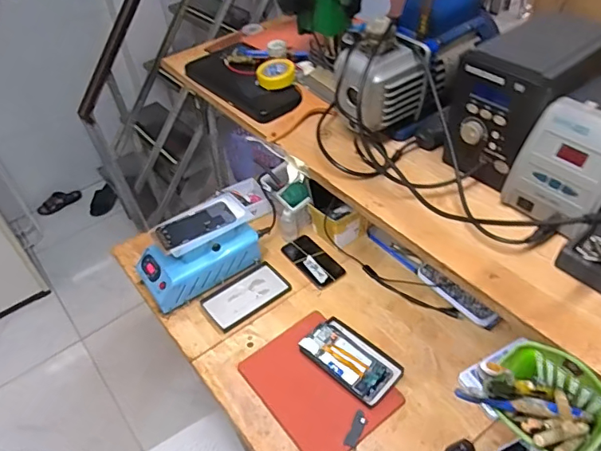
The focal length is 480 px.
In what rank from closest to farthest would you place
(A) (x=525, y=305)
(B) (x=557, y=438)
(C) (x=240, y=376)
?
(B) (x=557, y=438) < (A) (x=525, y=305) < (C) (x=240, y=376)

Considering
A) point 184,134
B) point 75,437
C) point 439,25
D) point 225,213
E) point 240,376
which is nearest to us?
point 439,25

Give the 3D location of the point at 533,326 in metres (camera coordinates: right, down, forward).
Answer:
(0.237, 0.102, 0.490)

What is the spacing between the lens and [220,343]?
940 millimetres

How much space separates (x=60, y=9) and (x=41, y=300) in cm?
109.9

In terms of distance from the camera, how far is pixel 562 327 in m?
0.480

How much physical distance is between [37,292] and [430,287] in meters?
1.561

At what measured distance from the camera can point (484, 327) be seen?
91.6cm

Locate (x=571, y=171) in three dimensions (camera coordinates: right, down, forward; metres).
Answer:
(0.299, -0.059, 0.532)

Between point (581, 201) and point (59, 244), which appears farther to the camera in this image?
point (59, 244)

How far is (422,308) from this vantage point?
3.166 feet

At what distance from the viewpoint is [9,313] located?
5.966 ft

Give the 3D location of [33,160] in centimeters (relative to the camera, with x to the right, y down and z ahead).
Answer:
(-116.1, -28.2, 209.7)

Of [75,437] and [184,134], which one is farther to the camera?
[184,134]

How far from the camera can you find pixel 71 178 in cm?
226.1

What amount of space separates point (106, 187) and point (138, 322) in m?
0.818

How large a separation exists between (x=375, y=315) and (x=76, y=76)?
170.4 cm

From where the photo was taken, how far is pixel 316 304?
3.227 ft

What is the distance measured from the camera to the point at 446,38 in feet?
2.206

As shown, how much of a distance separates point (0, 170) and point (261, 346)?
1.658 metres

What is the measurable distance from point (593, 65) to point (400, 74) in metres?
0.228

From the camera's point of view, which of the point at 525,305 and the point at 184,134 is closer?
the point at 525,305

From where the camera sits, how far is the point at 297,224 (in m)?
1.116
